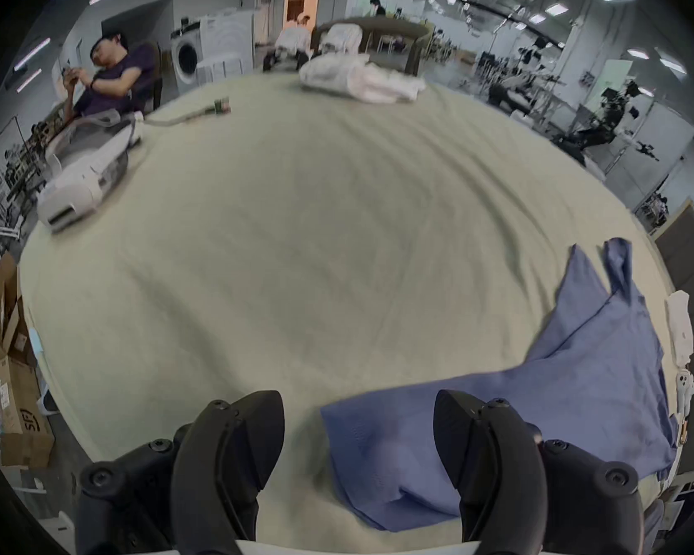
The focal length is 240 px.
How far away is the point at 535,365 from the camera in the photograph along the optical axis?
0.148m

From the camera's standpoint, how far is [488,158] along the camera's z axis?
0.324 metres

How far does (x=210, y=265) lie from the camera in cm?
17.0

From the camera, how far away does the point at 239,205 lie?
0.206 m

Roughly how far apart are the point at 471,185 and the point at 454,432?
0.288 meters

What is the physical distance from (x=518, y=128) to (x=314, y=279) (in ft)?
2.688

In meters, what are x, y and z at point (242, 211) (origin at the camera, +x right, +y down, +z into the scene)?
(-0.097, -0.062, 0.202)

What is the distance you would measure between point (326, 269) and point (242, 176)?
15.3 cm

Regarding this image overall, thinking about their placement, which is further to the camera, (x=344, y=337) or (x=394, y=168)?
(x=394, y=168)

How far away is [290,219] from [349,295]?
0.088 metres

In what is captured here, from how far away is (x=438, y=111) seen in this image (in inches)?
16.48

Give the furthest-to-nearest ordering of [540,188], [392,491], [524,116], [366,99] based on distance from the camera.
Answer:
[524,116] > [366,99] > [540,188] > [392,491]

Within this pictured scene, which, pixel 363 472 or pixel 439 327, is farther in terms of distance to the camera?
pixel 439 327

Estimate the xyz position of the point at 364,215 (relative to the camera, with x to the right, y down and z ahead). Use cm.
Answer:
(1.6, -5.7, 21.2)

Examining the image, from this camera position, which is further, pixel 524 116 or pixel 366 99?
pixel 524 116

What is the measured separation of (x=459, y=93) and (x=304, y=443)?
989 millimetres

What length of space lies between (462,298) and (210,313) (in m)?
0.193

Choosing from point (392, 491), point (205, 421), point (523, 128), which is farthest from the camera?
point (523, 128)

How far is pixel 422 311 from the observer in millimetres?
167

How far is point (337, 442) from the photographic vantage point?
0.117m

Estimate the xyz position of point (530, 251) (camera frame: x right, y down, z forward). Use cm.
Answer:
(21.1, -3.3, 21.8)

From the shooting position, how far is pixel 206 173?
0.230 m

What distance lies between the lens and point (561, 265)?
217mm
